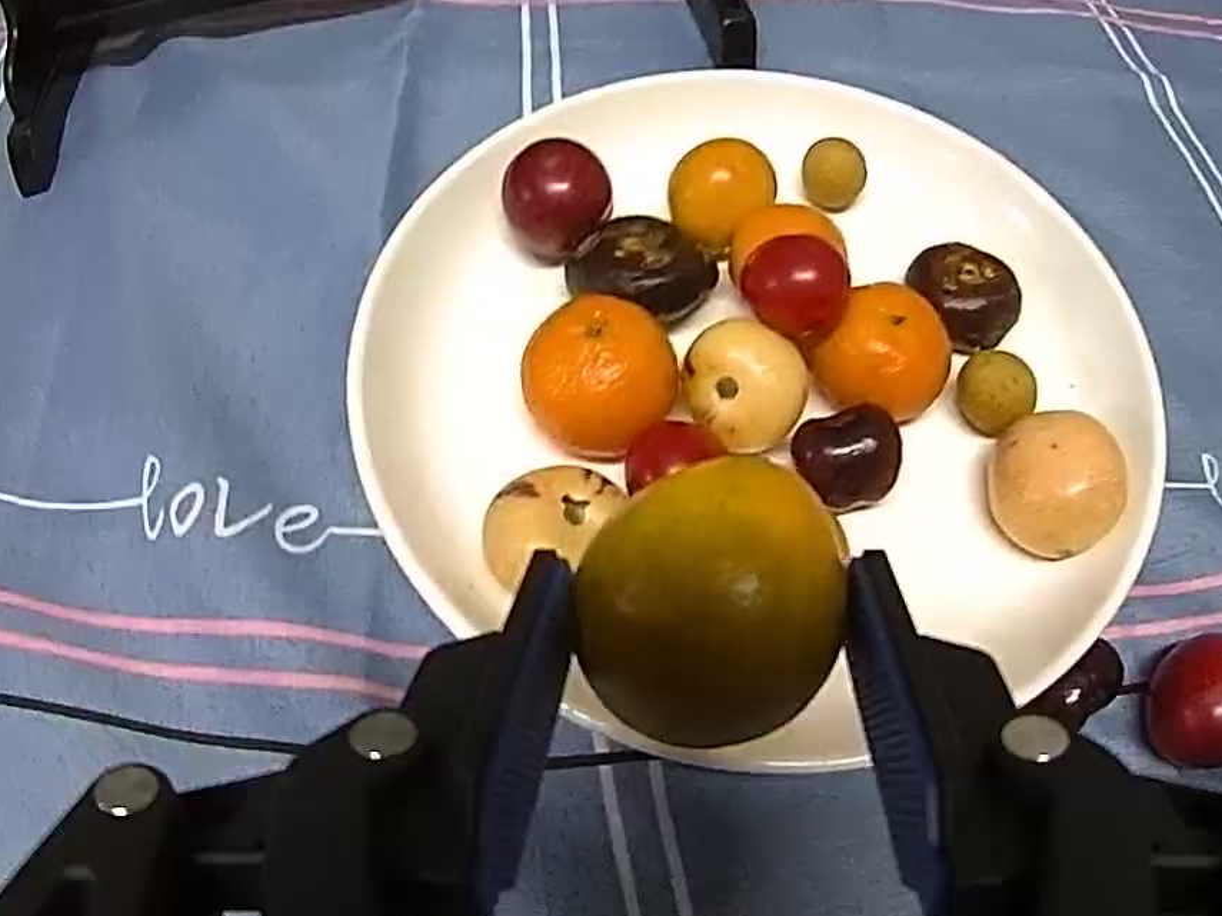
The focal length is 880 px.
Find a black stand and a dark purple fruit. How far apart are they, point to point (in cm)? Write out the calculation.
Black stand: pixel (65, 10), depth ≈ 32.1 cm
Dark purple fruit: pixel (851, 455), depth ≈ 24.2 cm
Difference in the image plane ≈ 40.1 cm
Depth difference = 32.1 - 24.2 = 7.9 cm
Distance = √(difference in the image plane² + depth difference²) = √(40.1² + 7.9²) = 40.9 cm
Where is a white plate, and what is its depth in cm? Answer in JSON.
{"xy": [455, 300], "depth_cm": 27.8}
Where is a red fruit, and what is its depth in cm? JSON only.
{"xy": [1208, 706], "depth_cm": 20.5}
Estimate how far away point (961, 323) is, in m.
0.283
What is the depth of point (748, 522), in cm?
11.3
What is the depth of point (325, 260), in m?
0.291
